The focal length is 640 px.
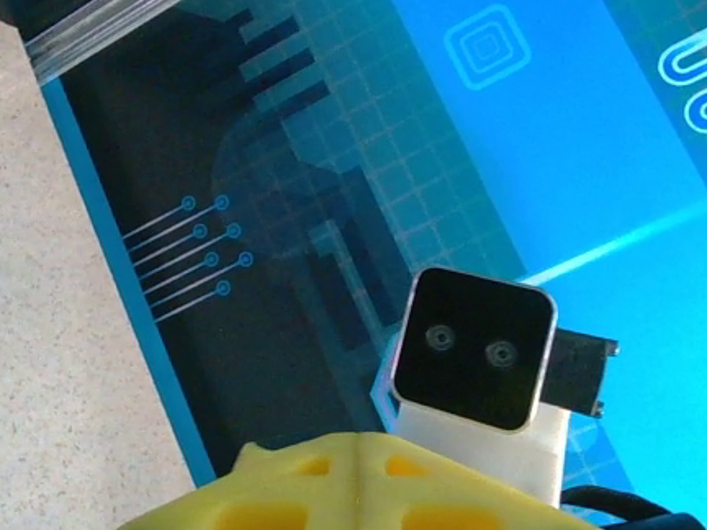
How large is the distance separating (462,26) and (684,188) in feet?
0.927

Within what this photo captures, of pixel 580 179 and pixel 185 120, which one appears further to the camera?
pixel 185 120

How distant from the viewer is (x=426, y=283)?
0.627 ft

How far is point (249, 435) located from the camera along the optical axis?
2.418 feet

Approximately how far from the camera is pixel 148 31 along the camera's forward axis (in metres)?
0.774

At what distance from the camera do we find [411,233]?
0.692 meters

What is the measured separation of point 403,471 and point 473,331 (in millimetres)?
106

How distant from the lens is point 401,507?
0.071 m

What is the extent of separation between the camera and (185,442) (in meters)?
0.714

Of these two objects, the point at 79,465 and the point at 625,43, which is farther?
the point at 625,43

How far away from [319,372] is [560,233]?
29.9 centimetres

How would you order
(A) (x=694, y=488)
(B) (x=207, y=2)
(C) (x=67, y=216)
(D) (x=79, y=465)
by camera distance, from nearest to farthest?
(D) (x=79, y=465) < (A) (x=694, y=488) < (C) (x=67, y=216) < (B) (x=207, y=2)

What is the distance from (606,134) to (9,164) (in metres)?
0.601

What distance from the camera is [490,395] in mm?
178

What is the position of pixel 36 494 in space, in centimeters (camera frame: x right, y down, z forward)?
(-24.2, 17.5, 48.9)

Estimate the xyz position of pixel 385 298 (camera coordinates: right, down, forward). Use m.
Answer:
(0.035, 0.036, 0.699)

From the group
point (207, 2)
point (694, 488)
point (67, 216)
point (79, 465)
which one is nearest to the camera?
point (79, 465)

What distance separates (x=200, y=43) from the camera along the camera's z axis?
0.756 metres

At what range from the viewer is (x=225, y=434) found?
742 mm

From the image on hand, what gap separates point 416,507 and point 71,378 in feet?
1.886

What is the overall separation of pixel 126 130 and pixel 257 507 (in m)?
0.783

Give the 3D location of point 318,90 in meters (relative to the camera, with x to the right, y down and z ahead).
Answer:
(-0.040, -0.199, 0.719)

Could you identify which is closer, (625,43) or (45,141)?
(625,43)
